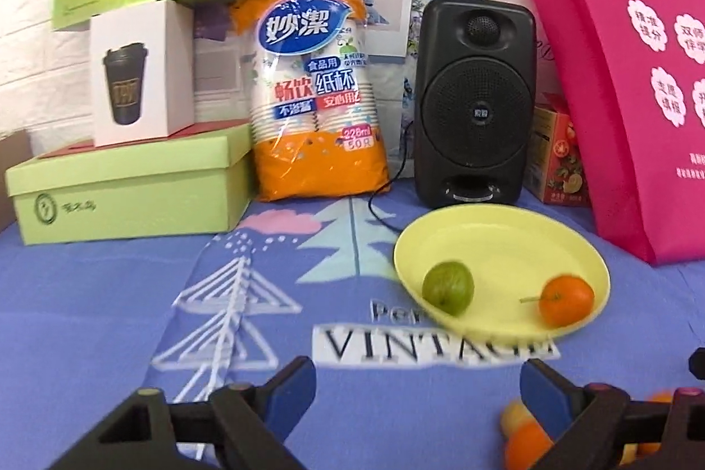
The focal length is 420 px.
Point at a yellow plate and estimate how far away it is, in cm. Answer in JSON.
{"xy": [514, 240], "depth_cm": 42.6}
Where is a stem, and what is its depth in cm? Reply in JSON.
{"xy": [533, 300], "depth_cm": 34.3}
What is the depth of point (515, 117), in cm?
43.4
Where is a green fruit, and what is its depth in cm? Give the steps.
Position in the image: (448, 286)
Endpoints: (427, 273), (472, 298)
Size in pixels = √((472 − 427)² + (298 − 273)²) = 51 px
Physical size ≈ 4.1 cm
Depth = focal length × physical size / size in pixels = 420 × 4.1 / 51 = 33.8 cm
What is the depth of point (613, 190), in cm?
42.2
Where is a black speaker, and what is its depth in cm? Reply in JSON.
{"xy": [471, 104], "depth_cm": 42.2}
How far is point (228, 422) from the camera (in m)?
0.076
